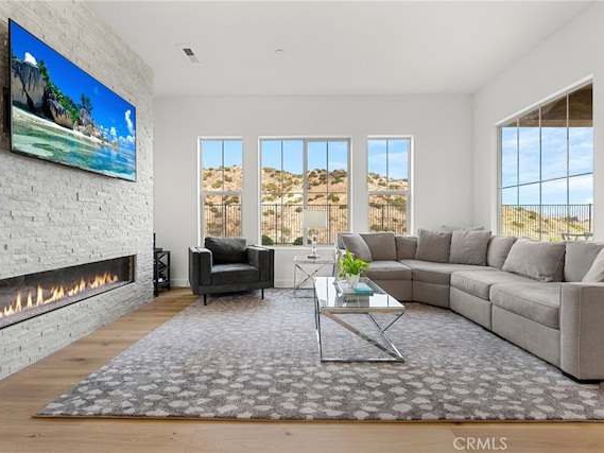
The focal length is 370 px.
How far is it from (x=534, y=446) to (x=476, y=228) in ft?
12.8

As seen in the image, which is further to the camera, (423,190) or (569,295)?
(423,190)

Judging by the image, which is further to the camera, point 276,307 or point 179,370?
point 276,307

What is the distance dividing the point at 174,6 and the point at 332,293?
2.91 meters

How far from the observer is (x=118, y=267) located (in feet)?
13.4

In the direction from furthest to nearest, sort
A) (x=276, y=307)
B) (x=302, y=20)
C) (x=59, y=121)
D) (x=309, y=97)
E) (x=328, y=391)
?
1. (x=309, y=97)
2. (x=276, y=307)
3. (x=302, y=20)
4. (x=59, y=121)
5. (x=328, y=391)

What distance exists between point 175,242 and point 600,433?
533 centimetres

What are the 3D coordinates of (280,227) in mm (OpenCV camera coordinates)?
(-347, 19, 6020)

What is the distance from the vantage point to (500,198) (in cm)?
531

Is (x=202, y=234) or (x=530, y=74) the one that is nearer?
(x=530, y=74)

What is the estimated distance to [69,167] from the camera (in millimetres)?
3013

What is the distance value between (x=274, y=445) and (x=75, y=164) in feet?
8.75

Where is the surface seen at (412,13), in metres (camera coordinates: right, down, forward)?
(1.02, -1.97, 3.49)

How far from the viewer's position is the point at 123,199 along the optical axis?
159 inches

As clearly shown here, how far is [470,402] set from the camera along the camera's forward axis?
2.10 meters

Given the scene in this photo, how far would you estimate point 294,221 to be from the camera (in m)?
6.05

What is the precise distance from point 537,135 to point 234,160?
414cm

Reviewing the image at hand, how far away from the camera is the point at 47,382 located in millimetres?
2319

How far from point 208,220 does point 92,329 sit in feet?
9.31

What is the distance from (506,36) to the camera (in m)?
4.01

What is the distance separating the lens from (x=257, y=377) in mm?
2393

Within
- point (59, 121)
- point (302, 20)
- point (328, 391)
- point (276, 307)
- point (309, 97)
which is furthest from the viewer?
point (309, 97)

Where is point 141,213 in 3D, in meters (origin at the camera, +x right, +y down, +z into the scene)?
(-1.94, -0.15, 4.47)
